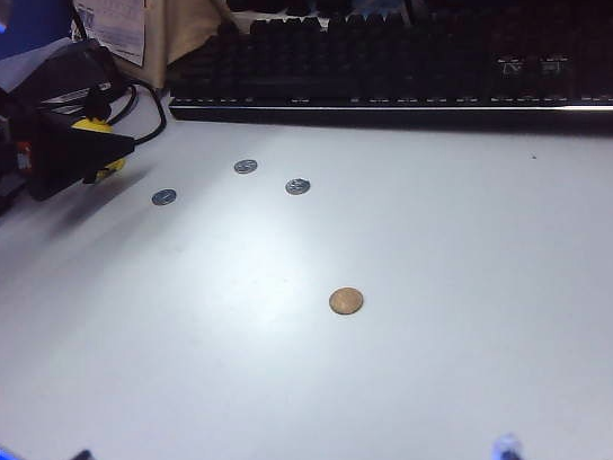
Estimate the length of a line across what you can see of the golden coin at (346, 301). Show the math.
Physical size ≈ 2.0 cm
Edges: (329, 301), (363, 301)
Size in pixels = 363 - 329 = 34 px
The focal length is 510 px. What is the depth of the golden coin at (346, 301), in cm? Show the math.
Distance = focal length * physical size / size in pixels = 510 * 2.0 / 34 = 30.0 cm
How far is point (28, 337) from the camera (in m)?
0.31
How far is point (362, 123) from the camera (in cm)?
44.3
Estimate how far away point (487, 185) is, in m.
0.36
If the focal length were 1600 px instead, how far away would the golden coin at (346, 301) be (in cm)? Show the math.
Distance = focal length * physical size / size in pixels = 1600 * 2.0 / 34 = 94.1 cm
